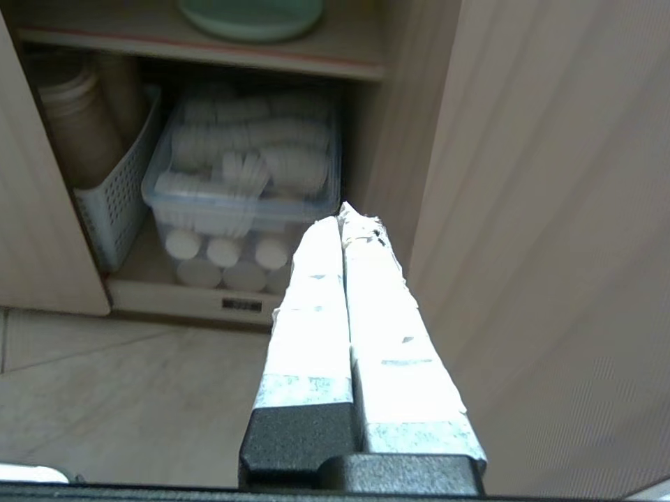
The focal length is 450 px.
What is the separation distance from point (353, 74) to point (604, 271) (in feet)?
1.545

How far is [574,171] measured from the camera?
0.694 feet

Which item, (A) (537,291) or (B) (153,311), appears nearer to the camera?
(A) (537,291)

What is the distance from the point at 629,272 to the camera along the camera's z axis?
0.181 m

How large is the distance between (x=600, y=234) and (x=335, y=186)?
1.781ft

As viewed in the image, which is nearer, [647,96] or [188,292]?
[647,96]

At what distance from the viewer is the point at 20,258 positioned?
67.9 cm

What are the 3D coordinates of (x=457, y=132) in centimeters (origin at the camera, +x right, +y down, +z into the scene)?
(8.8, -8.6, 33.2)

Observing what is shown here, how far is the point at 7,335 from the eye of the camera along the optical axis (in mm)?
786

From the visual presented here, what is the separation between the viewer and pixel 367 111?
65.8 cm

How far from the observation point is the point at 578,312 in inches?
8.13

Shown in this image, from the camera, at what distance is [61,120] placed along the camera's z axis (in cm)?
63.7

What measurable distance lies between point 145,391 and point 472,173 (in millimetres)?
686

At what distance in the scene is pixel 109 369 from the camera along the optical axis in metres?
0.774

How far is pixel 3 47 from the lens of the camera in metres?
0.440

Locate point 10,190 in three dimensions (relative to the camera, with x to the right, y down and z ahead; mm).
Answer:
(-442, -82, 578)

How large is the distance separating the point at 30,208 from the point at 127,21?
0.956 feet

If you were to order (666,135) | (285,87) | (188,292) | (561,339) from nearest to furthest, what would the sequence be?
1. (666,135)
2. (561,339)
3. (188,292)
4. (285,87)

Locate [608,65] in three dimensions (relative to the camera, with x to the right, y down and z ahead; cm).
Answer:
(11.4, -7.8, 19.4)

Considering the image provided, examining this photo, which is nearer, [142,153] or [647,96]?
[647,96]

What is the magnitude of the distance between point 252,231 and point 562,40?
22.03 inches

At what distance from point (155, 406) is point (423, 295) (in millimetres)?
571

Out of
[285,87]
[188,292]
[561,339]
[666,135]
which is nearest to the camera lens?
[666,135]
